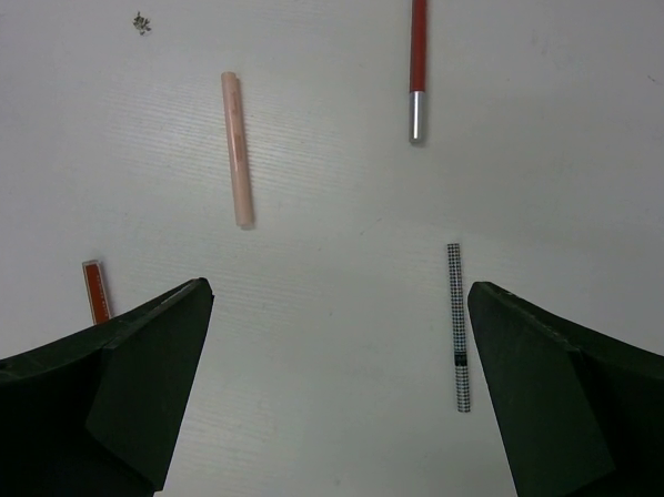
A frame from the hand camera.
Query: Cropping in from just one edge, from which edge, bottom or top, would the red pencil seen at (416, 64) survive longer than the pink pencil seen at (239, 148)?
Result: bottom
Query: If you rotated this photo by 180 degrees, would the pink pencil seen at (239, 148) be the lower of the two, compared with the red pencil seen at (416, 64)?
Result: no
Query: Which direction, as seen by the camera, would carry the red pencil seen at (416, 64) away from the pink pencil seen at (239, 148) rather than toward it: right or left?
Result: right
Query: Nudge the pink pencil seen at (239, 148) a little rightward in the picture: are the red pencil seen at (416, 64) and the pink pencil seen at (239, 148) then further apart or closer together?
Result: closer together
